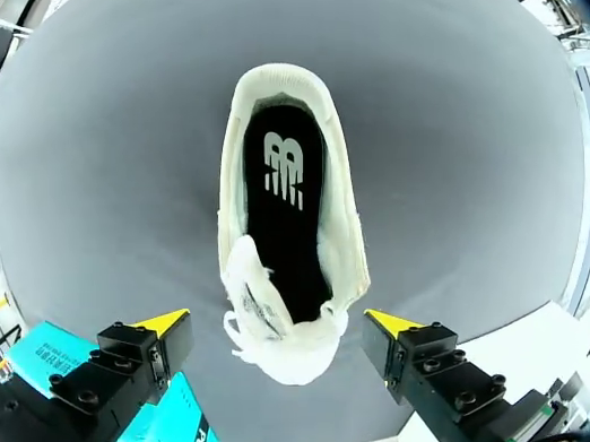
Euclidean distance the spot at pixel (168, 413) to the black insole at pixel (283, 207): 30.8cm
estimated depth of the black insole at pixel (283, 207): 18.6cm
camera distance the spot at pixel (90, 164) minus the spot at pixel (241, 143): 6.9cm
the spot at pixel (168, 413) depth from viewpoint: 20.6cm
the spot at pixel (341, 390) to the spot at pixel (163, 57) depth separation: 10.2cm
